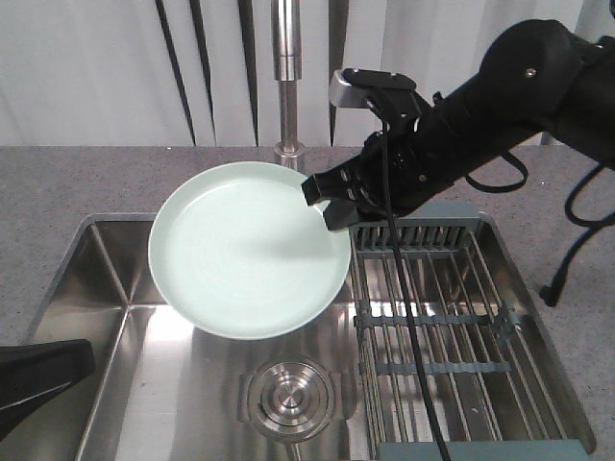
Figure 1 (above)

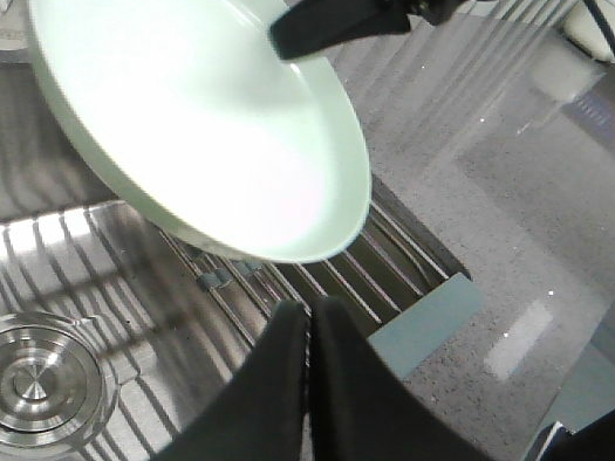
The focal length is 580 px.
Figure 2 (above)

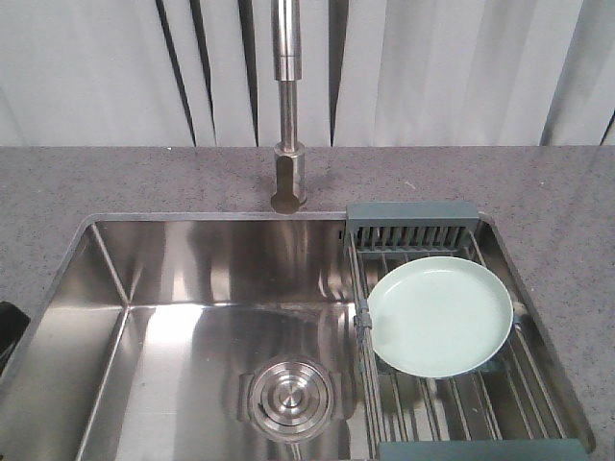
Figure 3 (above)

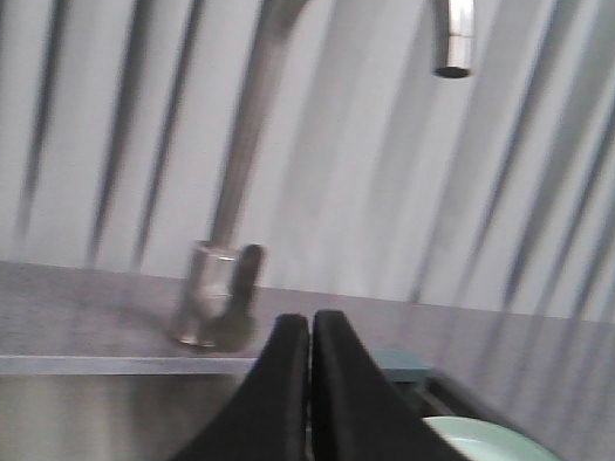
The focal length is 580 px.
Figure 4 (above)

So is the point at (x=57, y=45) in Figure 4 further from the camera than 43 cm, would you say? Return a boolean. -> True
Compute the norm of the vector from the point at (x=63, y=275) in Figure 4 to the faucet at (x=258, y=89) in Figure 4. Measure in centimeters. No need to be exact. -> 28 cm.
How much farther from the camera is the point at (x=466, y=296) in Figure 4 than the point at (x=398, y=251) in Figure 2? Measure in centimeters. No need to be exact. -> 42 cm.
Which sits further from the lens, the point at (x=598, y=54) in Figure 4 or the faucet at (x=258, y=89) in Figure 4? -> The point at (x=598, y=54) in Figure 4.
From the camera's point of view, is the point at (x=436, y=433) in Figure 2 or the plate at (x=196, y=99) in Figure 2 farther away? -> The plate at (x=196, y=99) in Figure 2.
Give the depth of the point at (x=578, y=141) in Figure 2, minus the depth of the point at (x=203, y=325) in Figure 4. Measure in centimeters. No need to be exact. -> 54 cm.
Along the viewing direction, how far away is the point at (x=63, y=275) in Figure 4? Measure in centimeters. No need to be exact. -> 59 cm.
